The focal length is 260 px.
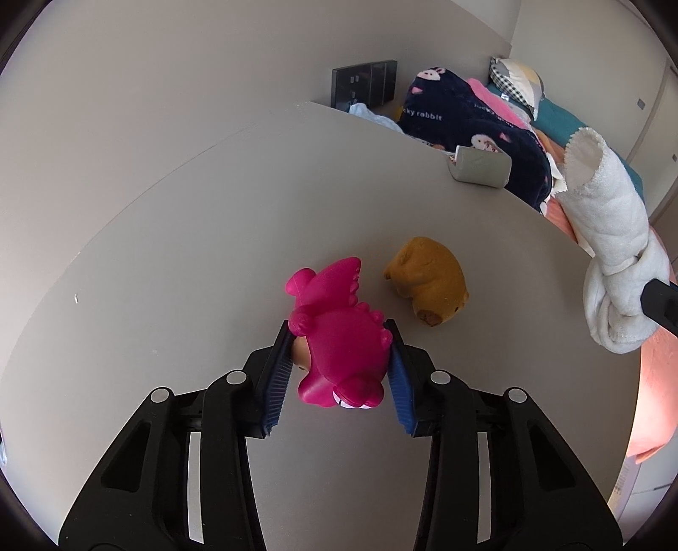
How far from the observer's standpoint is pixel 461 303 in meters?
0.121

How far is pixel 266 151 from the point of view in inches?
8.42

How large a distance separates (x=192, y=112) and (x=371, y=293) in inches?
8.65

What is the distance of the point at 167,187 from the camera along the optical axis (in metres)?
0.185

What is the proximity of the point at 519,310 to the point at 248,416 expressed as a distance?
0.166 meters

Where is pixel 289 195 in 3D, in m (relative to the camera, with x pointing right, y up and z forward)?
(-0.037, 0.054, 0.183)

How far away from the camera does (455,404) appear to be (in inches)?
2.50

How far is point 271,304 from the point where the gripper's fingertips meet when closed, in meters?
0.041

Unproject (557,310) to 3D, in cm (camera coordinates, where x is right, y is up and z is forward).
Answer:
(16.2, -3.1, 14.3)

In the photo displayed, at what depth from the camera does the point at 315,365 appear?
0.086 metres

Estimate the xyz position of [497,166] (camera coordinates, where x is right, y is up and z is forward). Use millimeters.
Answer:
(140, 92, 189)

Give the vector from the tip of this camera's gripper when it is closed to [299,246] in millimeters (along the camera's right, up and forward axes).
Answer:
(-25, 49, 28)

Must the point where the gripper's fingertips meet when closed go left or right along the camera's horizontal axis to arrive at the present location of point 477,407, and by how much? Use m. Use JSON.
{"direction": "right", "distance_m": 0.044}

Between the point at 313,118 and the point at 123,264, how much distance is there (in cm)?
23.6

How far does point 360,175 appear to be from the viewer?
0.656ft

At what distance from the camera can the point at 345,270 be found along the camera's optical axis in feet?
0.373

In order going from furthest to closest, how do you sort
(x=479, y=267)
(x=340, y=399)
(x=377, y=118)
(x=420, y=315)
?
(x=377, y=118)
(x=479, y=267)
(x=420, y=315)
(x=340, y=399)

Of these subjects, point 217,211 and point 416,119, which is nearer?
point 217,211

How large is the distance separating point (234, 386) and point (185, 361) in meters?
0.067

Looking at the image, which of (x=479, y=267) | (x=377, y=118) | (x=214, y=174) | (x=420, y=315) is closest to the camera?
(x=420, y=315)

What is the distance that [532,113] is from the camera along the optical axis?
998mm

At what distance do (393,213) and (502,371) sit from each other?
126 mm

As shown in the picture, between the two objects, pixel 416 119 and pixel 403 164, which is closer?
pixel 403 164

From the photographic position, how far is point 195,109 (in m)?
0.178

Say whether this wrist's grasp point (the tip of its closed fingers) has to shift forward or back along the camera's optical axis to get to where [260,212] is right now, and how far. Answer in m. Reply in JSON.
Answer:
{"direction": "forward", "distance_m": 0.042}

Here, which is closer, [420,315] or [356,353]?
[356,353]

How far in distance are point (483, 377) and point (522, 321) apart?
0.167 feet
